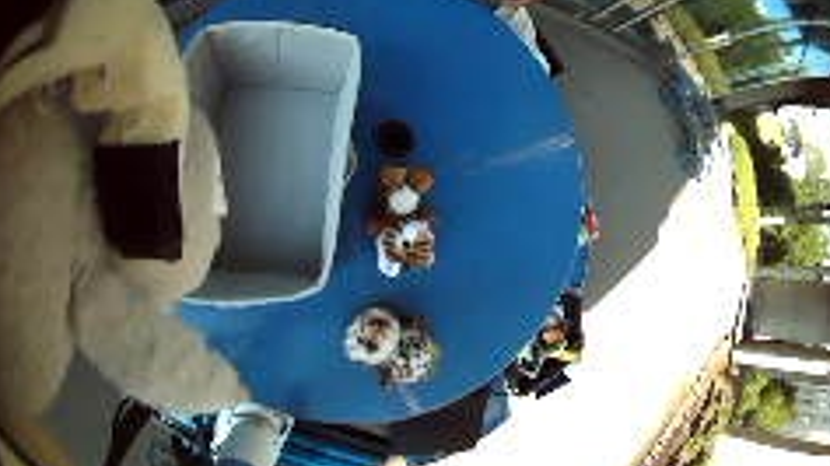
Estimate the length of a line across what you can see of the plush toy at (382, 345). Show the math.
True size ≈ 14.7 cm
Endpoints: (349, 334), (436, 363)
Size in pixels = √((436 - 349)² + (363 - 334)²) = 92 px
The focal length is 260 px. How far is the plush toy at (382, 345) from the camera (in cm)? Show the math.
Distance from the camera = focal length × true size / size in pixels = 260 × 14.7 / 92 = 41.5 cm
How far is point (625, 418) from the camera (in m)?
2.235
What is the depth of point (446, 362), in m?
0.506
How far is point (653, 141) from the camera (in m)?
2.469
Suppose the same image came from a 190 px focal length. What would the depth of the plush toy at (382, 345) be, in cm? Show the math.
Distance from the camera = focal length × true size / size in pixels = 190 × 14.7 / 92 = 30.4 cm
